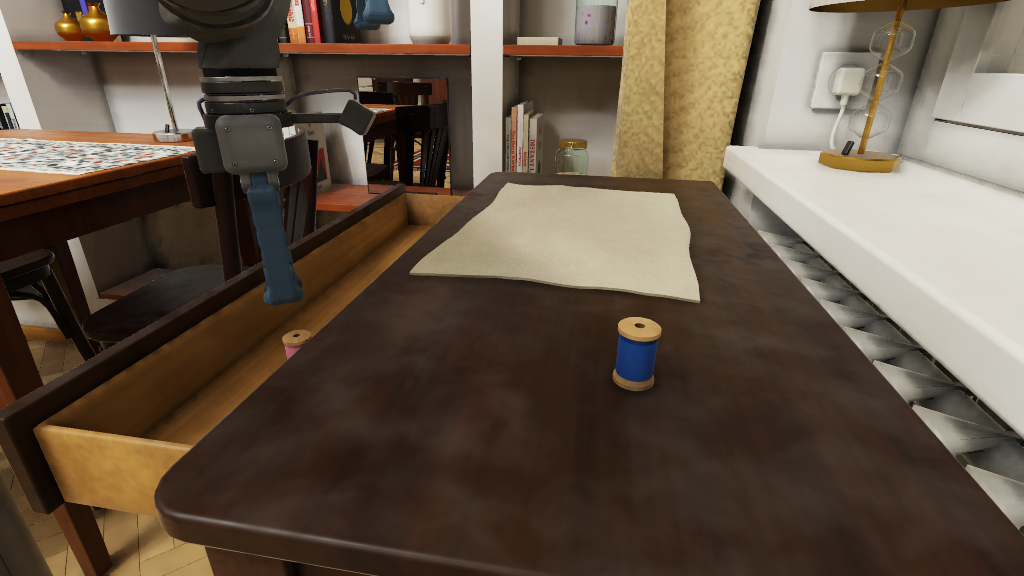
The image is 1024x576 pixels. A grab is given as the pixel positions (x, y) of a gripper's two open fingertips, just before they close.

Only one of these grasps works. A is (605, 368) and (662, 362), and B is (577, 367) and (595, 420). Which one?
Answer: A

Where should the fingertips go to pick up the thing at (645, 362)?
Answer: [[597, 360], [672, 372]]

